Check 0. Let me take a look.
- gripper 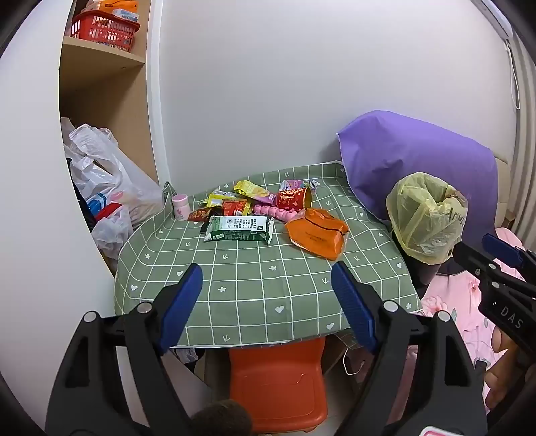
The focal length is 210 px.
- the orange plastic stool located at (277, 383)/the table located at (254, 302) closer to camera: the table
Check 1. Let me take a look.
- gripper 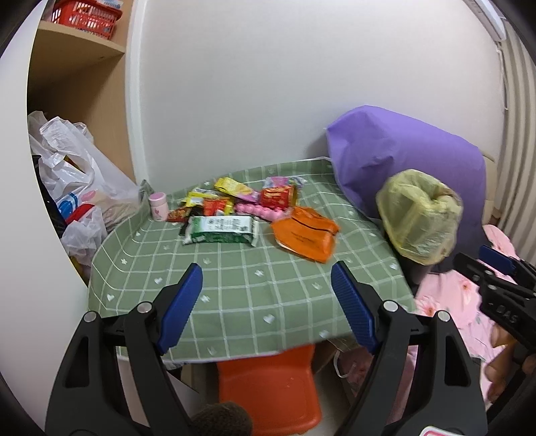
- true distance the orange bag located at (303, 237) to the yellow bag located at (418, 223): 25.2 centimeters
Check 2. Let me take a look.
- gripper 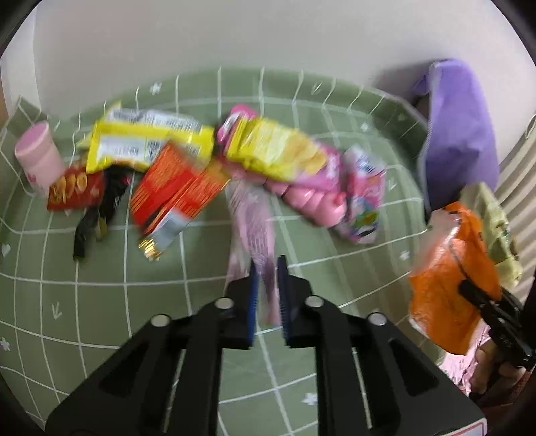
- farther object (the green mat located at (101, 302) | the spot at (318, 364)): the green mat located at (101, 302)
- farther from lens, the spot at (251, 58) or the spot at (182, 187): the spot at (251, 58)
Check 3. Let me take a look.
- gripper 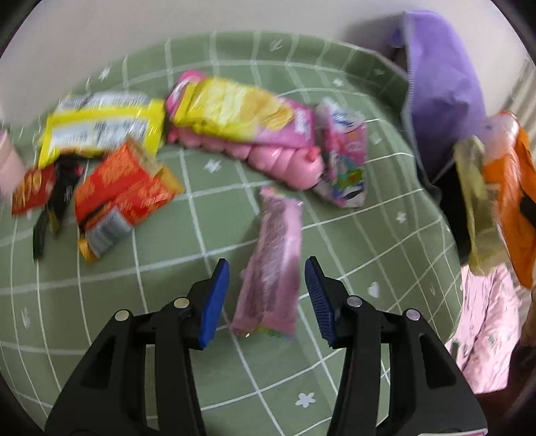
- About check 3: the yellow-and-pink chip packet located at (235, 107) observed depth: 15.1 centimeters
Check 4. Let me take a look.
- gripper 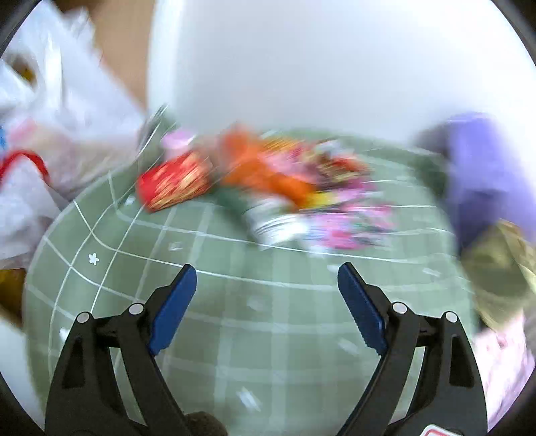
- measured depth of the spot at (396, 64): 24.6 centimeters
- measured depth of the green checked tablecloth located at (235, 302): 19.5 centimeters
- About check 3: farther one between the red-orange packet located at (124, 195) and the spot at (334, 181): the spot at (334, 181)
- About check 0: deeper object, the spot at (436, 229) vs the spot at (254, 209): the spot at (254, 209)
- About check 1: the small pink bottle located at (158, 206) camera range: 48.9 centimeters
